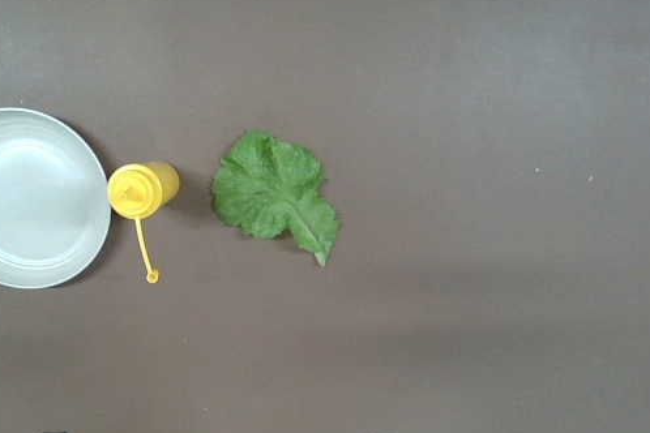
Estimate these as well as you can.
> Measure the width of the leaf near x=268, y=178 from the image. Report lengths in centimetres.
About 14.4 cm.
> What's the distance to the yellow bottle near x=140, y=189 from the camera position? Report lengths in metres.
About 0.423 m.
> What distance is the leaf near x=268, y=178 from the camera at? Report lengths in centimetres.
About 56.1 cm.
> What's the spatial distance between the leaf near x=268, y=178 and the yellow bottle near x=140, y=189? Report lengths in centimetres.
About 18.0 cm.
